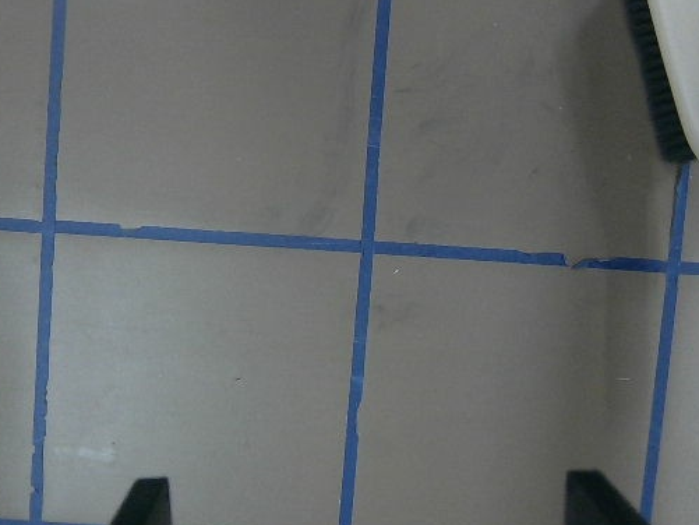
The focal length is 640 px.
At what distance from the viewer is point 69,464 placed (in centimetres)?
50.1

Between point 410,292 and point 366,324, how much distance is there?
4.3 cm

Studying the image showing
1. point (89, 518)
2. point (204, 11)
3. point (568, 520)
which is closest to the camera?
point (568, 520)

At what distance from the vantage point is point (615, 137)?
49.9 cm

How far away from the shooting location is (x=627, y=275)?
510mm

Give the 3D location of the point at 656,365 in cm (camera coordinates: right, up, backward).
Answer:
(24.1, -8.0, -51.8)

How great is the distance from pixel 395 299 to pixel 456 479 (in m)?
0.152

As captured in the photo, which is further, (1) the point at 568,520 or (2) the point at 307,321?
(2) the point at 307,321

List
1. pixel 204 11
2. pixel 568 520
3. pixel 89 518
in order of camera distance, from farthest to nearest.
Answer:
pixel 89 518, pixel 204 11, pixel 568 520

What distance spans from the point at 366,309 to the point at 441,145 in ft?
0.452

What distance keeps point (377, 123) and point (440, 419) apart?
0.235 m

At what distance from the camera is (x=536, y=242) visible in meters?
0.504

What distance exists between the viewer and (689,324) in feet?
1.692

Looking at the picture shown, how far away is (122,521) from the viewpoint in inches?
4.83

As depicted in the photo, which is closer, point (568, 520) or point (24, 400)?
point (568, 520)

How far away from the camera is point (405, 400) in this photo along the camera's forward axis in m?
0.510

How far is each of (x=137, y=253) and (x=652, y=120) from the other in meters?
0.406

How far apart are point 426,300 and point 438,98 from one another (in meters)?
0.155

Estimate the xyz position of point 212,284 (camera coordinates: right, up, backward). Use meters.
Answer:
(-0.105, -0.017, -0.494)

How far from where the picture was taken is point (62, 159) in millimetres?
479

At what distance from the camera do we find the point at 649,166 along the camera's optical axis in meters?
0.502

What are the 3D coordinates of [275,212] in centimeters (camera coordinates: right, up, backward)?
(-5.7, 3.8, -49.1)

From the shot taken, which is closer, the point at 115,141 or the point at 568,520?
the point at 568,520
